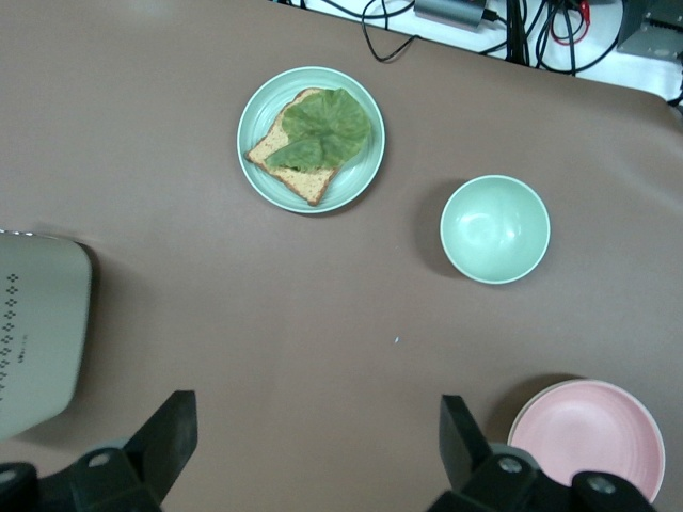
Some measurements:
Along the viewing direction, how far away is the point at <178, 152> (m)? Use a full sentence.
Seen from the camera, the point at <178, 152> lies at a depth of 0.586 m.

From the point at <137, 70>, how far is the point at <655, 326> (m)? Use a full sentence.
The real-world distance between the point at <137, 70> and the point at <655, 326> is approximately 0.805 m.

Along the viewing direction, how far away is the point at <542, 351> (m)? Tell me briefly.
The scene depth at the point at <542, 351> is 0.555 m.

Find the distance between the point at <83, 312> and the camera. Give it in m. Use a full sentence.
The distance from the camera to the point at <83, 312> is 0.559 m.

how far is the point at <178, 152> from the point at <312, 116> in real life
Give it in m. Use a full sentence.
The direct distance between the point at <312, 116> and the point at <178, 152> works out to 0.200 m.

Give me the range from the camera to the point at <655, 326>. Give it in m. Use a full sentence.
The point at <655, 326> has a depth from the camera of 0.551 m.

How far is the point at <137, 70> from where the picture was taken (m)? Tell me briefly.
The scene depth at the point at <137, 70> is 0.592 m.

